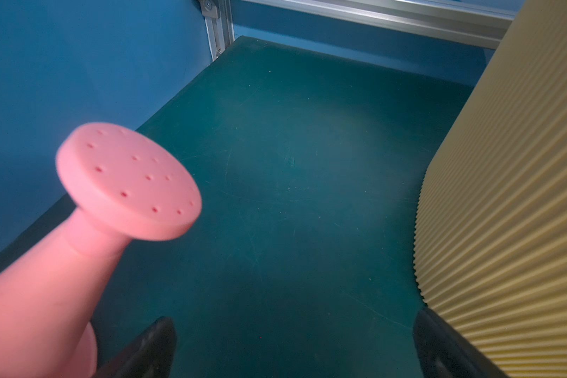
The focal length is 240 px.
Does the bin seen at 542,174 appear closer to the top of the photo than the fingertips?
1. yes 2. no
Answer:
1.
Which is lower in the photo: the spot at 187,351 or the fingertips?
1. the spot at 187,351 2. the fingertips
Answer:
1.
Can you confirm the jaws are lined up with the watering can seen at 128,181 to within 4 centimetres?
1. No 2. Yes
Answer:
1.
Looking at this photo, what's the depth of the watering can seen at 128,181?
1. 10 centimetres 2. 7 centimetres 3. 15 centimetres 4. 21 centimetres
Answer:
2.
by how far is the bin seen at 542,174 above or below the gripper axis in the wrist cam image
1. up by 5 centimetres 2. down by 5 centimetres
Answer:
1.
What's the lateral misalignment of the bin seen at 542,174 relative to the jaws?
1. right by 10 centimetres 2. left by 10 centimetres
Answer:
1.
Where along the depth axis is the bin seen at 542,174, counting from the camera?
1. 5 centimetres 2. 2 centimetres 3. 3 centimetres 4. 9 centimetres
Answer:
4.
